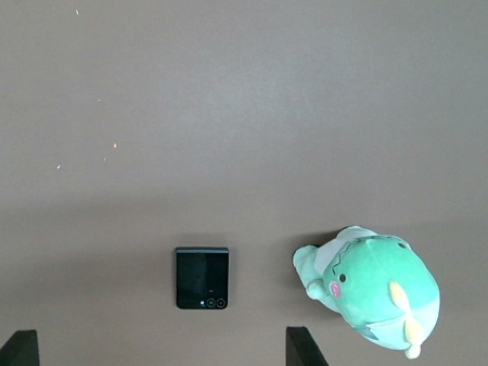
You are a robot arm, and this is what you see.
Prompt: Horizontal alignment with the black phone at (x=201, y=267) requires moving which way, left or right?
Response: right

Prompt: Would you say the green plush toy at (x=364, y=274) is less than 20 inches from the gripper's fingertips?
Response: yes

Prompt: how far in front of the tool tip is the black phone at (x=201, y=267), along the approach
Response: roughly 15.4 inches

